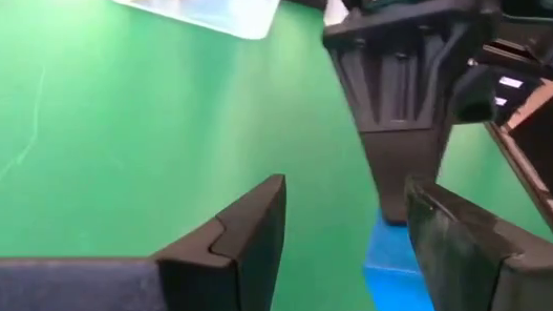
How far does the blue block at (392,268) sit from the gripper fingertips? Measure in millimeters. Answer in JSON.
Answer:
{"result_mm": 28}
